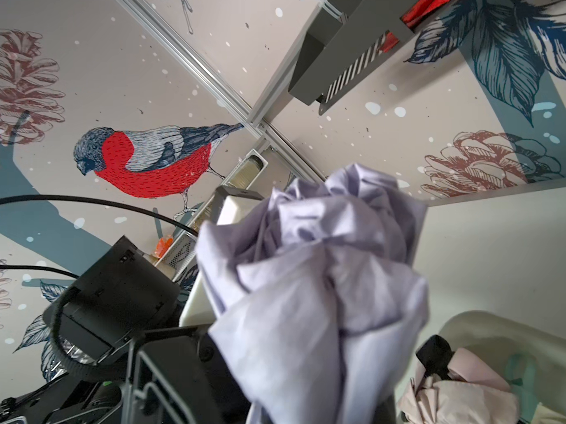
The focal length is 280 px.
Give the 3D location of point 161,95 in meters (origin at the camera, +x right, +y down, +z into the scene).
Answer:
(-0.306, -0.281, 0.785)

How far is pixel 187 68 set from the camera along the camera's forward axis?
0.809 meters

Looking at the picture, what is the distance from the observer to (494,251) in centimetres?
39.5

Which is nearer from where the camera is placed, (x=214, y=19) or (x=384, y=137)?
(x=384, y=137)

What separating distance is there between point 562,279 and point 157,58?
3.090ft

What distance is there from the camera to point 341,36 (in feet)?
0.973

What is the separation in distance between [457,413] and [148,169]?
0.774 meters

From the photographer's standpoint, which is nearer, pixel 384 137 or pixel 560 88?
pixel 560 88

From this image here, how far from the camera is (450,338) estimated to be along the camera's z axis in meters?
0.304

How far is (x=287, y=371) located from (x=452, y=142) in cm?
57.9

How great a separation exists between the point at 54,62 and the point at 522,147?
0.981 meters

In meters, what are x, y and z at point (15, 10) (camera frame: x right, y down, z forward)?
(-0.562, -0.402, 0.699)

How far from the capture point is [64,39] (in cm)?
72.5

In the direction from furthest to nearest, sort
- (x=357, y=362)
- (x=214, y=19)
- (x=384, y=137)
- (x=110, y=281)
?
(x=214, y=19), (x=384, y=137), (x=110, y=281), (x=357, y=362)

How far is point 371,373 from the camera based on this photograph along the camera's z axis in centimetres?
6.2

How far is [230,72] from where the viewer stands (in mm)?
774

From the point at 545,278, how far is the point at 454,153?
282 millimetres

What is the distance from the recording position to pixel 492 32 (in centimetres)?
35.1

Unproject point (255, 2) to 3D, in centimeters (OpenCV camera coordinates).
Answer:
(-4.9, -38.2, 56.4)

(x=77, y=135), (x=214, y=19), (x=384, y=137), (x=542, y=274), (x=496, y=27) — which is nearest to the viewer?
(x=542, y=274)

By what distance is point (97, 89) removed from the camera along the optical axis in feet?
2.424

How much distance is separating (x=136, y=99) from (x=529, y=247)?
2.897 ft

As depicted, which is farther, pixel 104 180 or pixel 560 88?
pixel 104 180
